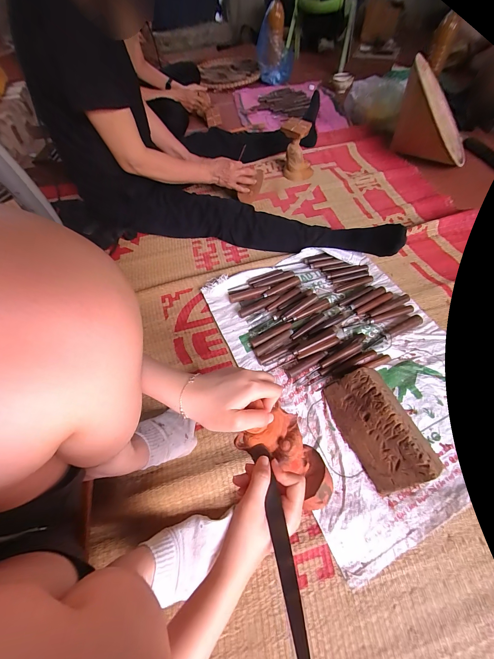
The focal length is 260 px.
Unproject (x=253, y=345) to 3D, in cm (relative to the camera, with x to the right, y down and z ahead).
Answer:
(1.7, 3.9, 61.5)

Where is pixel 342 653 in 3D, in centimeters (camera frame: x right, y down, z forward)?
(13.6, 46.0, 36.5)

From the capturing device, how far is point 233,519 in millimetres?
272

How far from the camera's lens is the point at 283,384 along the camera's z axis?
1.882 feet

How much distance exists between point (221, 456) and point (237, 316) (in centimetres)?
33.1

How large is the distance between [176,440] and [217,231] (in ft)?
1.96

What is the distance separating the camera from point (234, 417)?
282mm

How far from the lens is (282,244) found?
0.77 metres

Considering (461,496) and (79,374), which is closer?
(79,374)

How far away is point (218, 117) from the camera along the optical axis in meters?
1.22

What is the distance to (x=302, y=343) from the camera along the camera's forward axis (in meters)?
0.61

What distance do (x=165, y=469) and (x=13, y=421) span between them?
434 millimetres

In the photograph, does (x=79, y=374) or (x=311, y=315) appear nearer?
(x=79, y=374)

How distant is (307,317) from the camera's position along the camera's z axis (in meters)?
0.66

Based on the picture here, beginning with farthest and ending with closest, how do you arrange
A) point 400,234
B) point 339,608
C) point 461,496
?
point 400,234
point 461,496
point 339,608

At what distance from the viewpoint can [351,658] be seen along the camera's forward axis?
363 millimetres

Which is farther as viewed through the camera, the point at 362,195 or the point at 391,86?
the point at 391,86

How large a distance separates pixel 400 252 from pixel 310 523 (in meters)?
0.74

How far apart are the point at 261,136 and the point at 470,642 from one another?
142.4 cm

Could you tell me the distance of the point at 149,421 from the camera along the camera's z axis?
0.51m

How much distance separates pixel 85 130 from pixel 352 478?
95.2 cm

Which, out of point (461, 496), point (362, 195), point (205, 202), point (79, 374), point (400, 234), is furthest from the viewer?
point (362, 195)

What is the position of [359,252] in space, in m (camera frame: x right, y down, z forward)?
(0.327, -0.225, 0.747)
